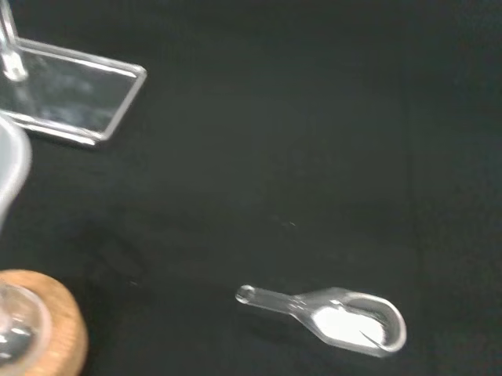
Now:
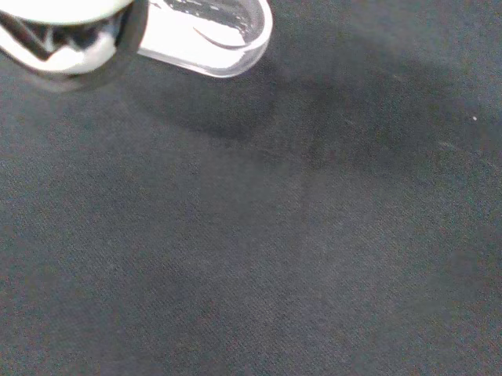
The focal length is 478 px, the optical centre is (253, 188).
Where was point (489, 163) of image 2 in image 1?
out of view
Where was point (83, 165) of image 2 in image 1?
out of view
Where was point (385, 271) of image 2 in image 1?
out of view
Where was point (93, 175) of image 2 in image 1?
out of view
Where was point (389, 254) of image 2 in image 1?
out of view
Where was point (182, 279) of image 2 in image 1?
out of view
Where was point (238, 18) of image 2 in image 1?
[380, 312]
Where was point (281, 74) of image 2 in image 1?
[408, 343]
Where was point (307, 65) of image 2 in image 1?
[419, 334]
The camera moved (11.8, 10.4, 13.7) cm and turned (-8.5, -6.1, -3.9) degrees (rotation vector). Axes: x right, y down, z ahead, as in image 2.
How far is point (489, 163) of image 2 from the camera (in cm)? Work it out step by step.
In image 1: out of view, so can't triangulate
Depth by eye ≈ 16.4 cm
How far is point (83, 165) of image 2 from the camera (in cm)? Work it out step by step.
In image 1: out of view, so can't triangulate
Depth by eye ≈ 15.3 cm
